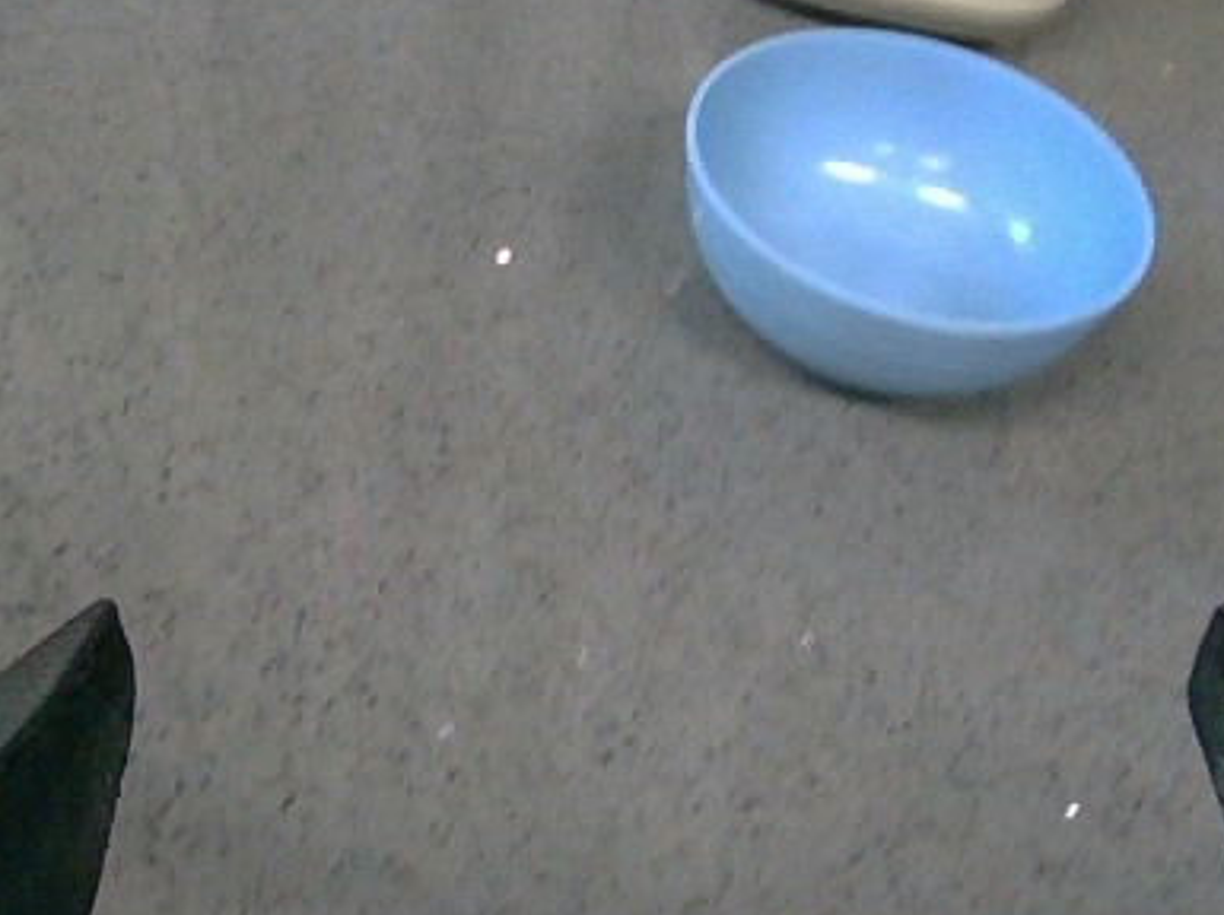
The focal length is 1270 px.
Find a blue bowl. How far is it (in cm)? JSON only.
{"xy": [917, 220], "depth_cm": 40.7}
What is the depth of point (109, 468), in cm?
32.0
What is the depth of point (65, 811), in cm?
8.7
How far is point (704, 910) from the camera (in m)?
0.259
